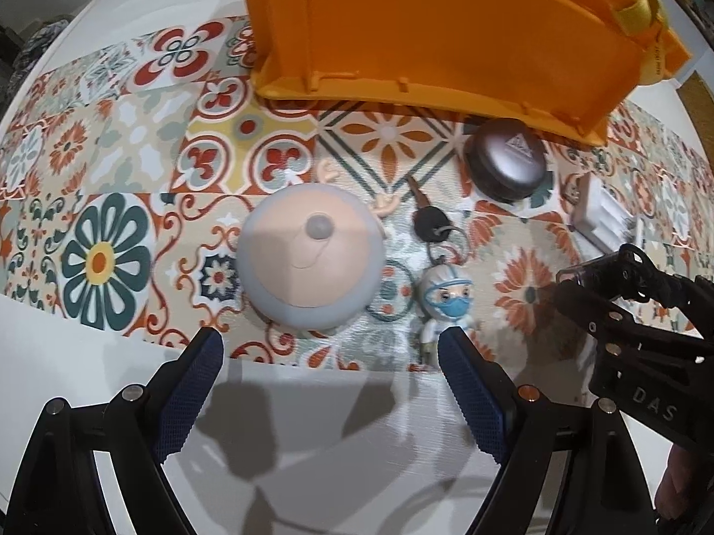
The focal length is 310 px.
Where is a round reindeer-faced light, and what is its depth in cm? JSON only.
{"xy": [309, 263], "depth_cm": 13.1}
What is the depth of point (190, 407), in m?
0.08
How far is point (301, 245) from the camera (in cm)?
13.2
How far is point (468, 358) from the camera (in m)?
0.09
